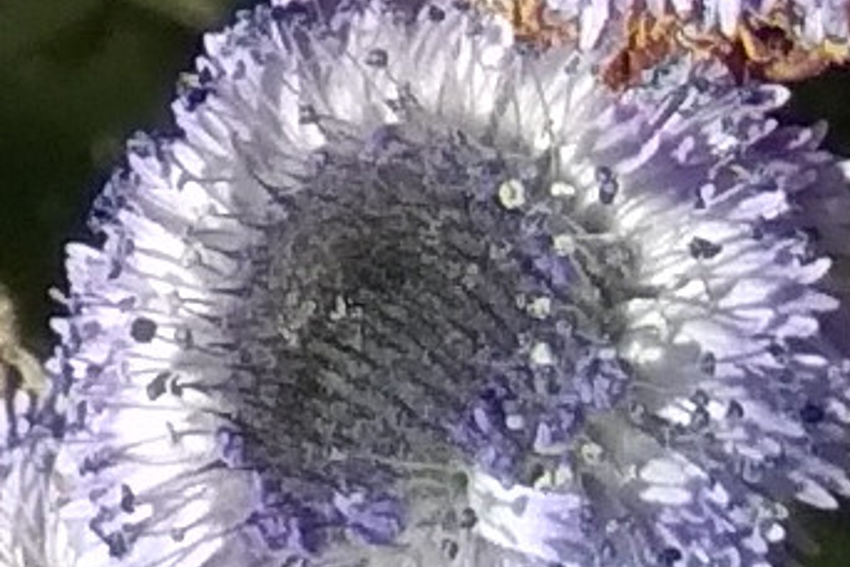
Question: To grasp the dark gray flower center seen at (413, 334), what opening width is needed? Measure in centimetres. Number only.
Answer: 1.1

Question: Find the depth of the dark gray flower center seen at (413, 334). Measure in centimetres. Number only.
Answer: 9.7

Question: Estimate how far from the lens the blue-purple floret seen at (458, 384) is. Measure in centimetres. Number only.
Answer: 9.7

